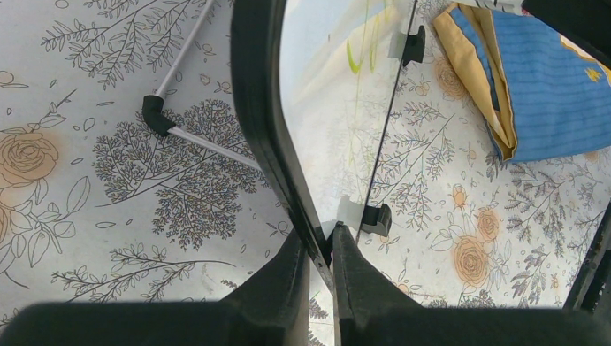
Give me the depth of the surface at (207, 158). About 0.238 meters
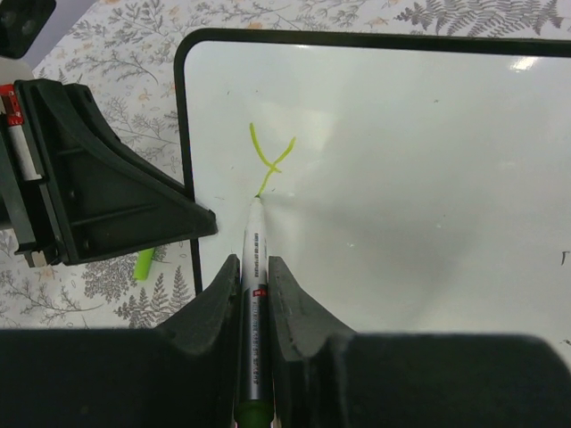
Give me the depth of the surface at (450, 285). About 0.197 meters
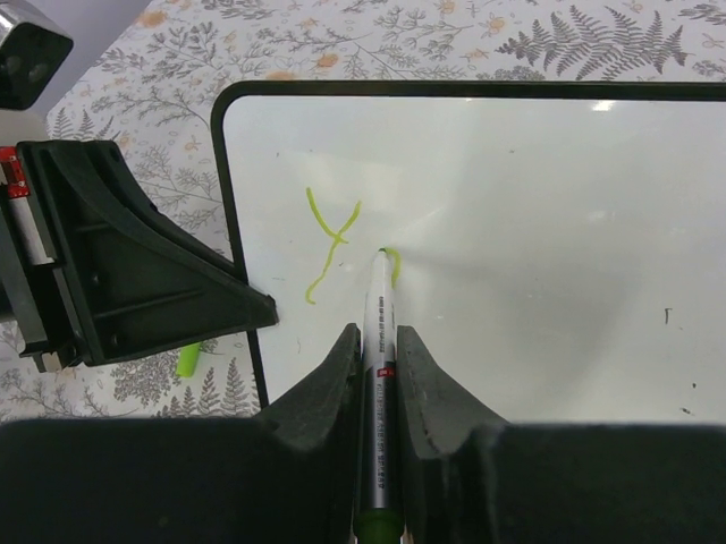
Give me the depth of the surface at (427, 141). About 0.198 meters
